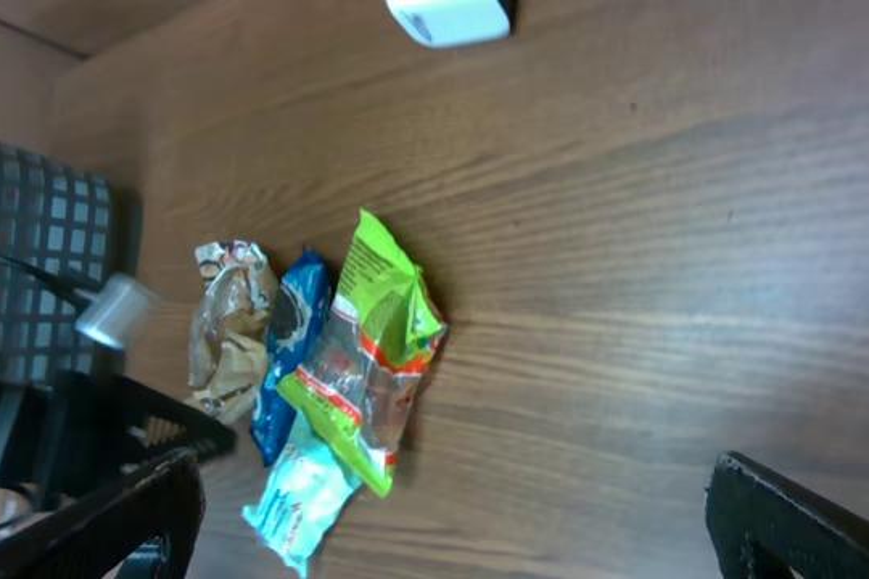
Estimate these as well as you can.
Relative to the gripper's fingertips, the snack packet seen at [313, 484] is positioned 117 mm to the left, 257 mm down and 251 mm forward.
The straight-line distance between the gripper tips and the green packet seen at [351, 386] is 336 mm.
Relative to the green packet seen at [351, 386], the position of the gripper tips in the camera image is lower.
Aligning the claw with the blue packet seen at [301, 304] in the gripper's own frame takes 132 mm to the left and 130 mm down.
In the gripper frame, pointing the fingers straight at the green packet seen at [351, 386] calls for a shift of 82 mm to the left and 175 mm down.
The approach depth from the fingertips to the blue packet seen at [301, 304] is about 332 mm.
